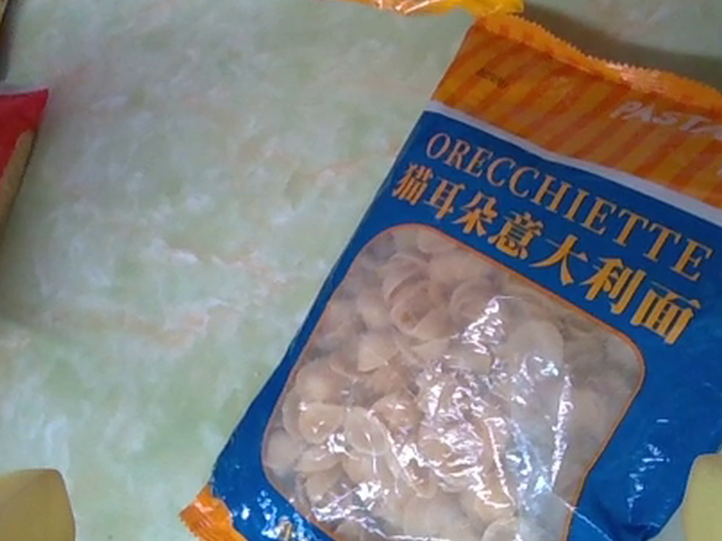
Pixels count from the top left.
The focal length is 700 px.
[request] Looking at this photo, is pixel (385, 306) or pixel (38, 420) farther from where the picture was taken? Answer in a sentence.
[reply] Of pixel (385, 306) and pixel (38, 420), the more distant from the viewpoint is pixel (38, 420).
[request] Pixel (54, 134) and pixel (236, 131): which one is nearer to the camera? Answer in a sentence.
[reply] From the camera's viewpoint, the closer of pixel (54, 134) and pixel (236, 131) is pixel (236, 131).
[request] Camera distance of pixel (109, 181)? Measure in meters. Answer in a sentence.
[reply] The range from the camera to pixel (109, 181) is 0.414 m.
